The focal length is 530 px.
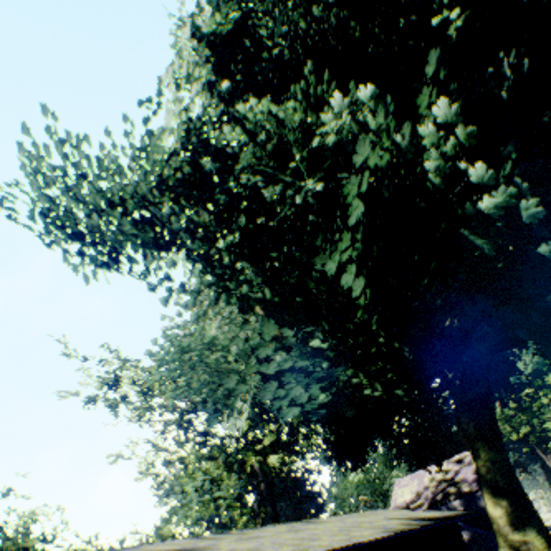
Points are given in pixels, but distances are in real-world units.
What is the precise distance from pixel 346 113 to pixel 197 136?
191 inches

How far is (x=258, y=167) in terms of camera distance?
13243mm

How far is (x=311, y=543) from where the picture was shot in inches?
669

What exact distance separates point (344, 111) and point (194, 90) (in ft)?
18.6

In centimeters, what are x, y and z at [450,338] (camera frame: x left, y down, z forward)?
(-476, 169, 1373)

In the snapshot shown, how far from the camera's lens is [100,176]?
1703 cm

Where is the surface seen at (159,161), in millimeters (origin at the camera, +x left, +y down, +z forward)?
(2906, -2865, 15623)

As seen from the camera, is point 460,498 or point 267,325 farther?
point 460,498

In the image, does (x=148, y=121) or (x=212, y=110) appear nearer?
(x=212, y=110)

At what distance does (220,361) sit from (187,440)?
23908 millimetres

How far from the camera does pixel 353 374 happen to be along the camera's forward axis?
1563 centimetres

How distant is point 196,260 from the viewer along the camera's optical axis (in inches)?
549

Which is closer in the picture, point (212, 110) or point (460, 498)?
point (212, 110)

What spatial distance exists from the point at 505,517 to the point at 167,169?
49.5 ft

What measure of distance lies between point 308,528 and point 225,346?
9002 millimetres

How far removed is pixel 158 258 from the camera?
18345 mm

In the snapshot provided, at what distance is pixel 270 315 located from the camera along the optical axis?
1716 cm

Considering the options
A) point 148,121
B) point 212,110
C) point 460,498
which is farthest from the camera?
point 460,498

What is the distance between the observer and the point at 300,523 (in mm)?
24020

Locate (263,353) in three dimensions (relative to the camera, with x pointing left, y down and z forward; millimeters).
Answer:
(337, 2754, 18475)

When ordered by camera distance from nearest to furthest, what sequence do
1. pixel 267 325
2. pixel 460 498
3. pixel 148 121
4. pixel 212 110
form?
pixel 212 110, pixel 148 121, pixel 267 325, pixel 460 498

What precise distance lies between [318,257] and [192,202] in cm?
410

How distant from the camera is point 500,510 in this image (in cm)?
1638
